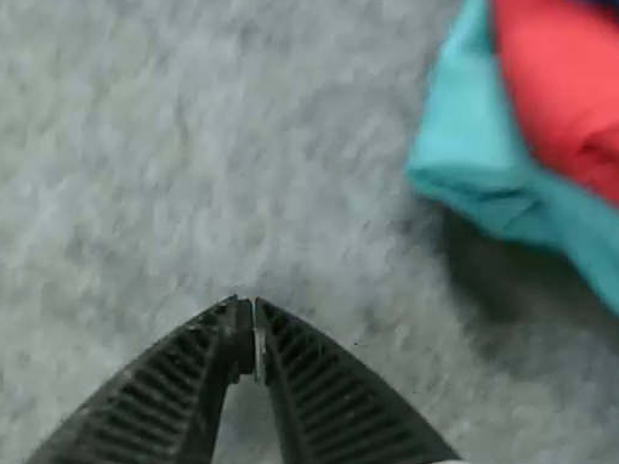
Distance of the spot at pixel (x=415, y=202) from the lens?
16.4 cm
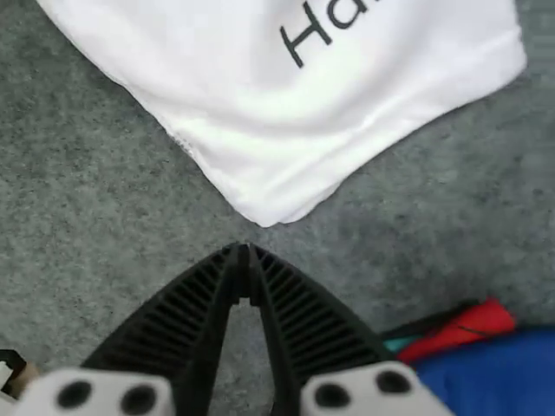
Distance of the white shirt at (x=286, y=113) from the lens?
18.7 cm
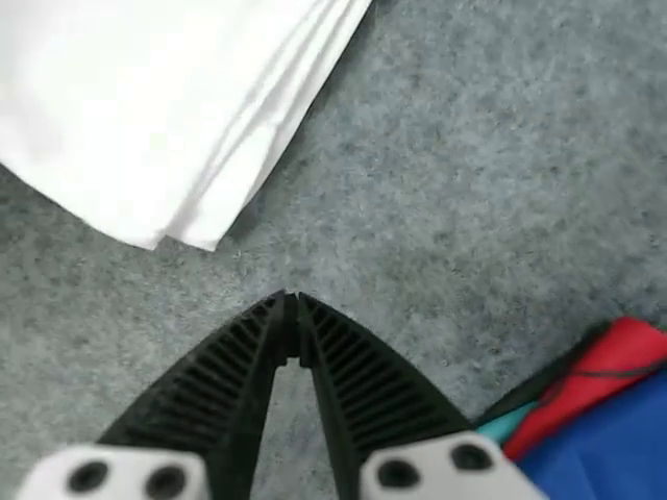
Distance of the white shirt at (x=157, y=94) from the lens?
14.8 cm
